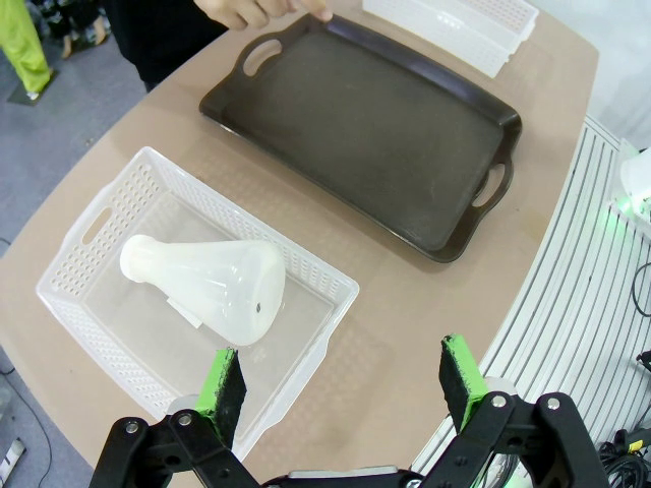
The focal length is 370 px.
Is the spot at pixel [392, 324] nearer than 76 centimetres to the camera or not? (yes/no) yes
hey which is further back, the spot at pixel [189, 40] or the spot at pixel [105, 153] the spot at pixel [189, 40]
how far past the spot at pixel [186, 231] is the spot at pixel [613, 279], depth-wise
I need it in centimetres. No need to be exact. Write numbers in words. fifteen centimetres
